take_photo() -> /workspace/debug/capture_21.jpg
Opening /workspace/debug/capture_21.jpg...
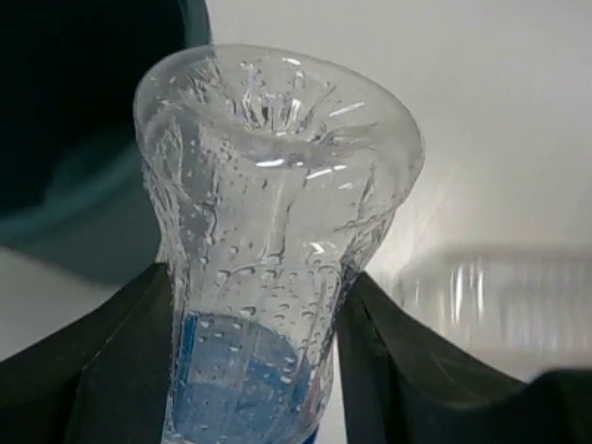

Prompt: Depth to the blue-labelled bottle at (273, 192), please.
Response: 11.7 centimetres

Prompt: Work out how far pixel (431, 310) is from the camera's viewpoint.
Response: 50.8 centimetres

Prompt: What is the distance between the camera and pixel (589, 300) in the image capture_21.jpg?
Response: 50.7 centimetres

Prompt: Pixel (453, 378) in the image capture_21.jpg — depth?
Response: 7.6 centimetres

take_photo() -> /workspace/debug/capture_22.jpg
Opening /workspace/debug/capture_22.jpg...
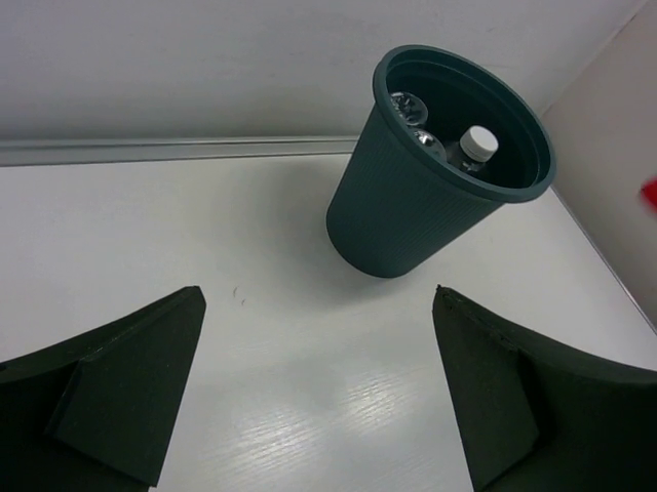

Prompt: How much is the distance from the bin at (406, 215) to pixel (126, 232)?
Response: 33.8 centimetres

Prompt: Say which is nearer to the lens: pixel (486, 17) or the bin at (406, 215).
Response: the bin at (406, 215)

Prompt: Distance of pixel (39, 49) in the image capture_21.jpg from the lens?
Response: 42.9 centimetres

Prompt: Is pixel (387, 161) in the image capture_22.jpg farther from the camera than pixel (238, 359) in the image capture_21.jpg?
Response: yep

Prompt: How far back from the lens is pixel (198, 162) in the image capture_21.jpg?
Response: 11.5 centimetres

